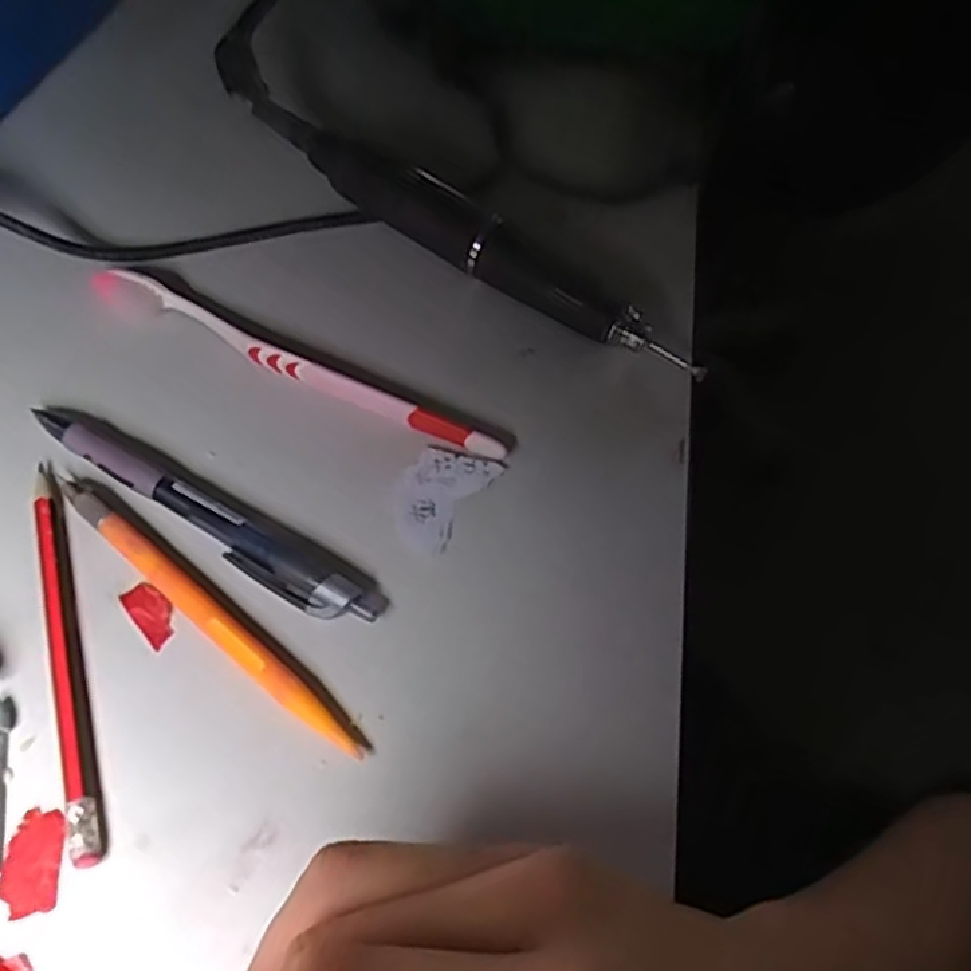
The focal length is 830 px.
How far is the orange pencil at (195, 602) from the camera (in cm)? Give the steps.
Edges: (65, 481), (364, 757)
True span across the view: about 12.7 cm
Span in the image = sqrt((364 - 65)^2 + (757 - 481)^2) = 407 px
Depth = focal length * true span / span in the image = 830 * 12.7 / 407 = 25.9 cm
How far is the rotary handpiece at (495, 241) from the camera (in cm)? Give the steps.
Edges: (252, 107), (701, 376)
True span across the view: about 21.2 cm
Span in the image = sqrt((701 - 252)^2 + (376 - 107)^2) = 523 px
Depth = focal length * true span / span in the image = 830 * 21.2 / 523 = 33.6 cm
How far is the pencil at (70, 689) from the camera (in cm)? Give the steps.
Edges: (47, 463), (90, 867)
True span across the view: about 12.2 cm
Span in the image = sqrt((90 - 47)^2 + (867 - 463)^2) = 406 px
Depth = focal length * true span / span in the image = 830 * 12.2 / 406 = 24.9 cm
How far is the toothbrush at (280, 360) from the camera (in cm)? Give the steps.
Edges: (93, 277), (511, 449)
True span across the view: about 16.8 cm
Span in the image = sqrt((511 - 93)^2 + (449 - 277)^2) = 452 px
Depth = focal length * true span / span in the image = 830 * 16.8 / 452 = 30.8 cm
